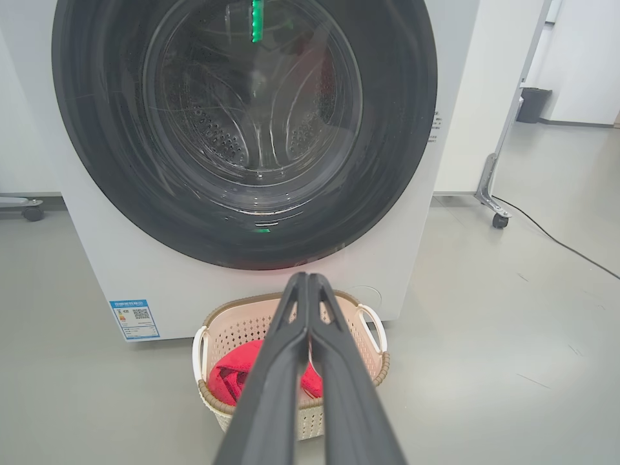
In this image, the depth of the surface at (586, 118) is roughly 2.848 metres.
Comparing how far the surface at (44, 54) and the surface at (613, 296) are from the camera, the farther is the surface at (613, 296).
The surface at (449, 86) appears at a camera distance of 0.434 metres.
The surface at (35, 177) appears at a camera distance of 0.978 metres.
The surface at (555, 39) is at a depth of 2.522 metres.
